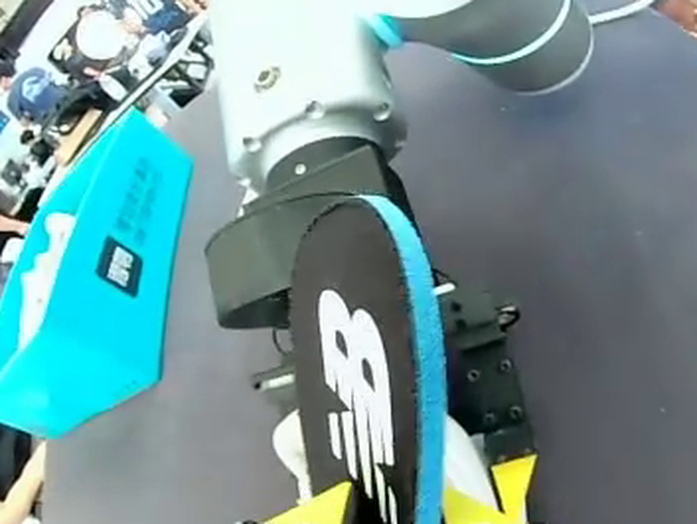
The insole at pixel (x=362, y=364) — depth? A rough figure will do. Write numbers in words.
nine centimetres
how far away is the surface at (x=626, y=30) from the camera in this shot
A rough figure will do. Write numbers in words.
thirty-two centimetres
What depth would a depth sensor at the camera report for the surface at (x=565, y=182)? A rough figure will do. Write numbers in words.
twenty-seven centimetres
How far is the surface at (x=109, y=109) from where the picture was taken? A rough figure will do. Write numbers in words.
one hundred seventy centimetres
does the surface at (x=658, y=54) sit closer to the lens than the surface at (x=200, y=107) does
yes
I want to know how far the surface at (x=85, y=404) is from the camera. A rough figure will do. Write numbers in words.
thirty-nine centimetres
